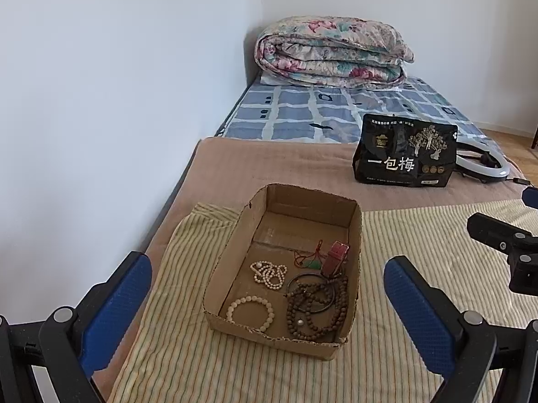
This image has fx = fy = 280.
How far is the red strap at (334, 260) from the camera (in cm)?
37.8
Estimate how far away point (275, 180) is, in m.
0.615
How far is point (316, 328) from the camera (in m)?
0.316
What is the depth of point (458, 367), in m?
0.048
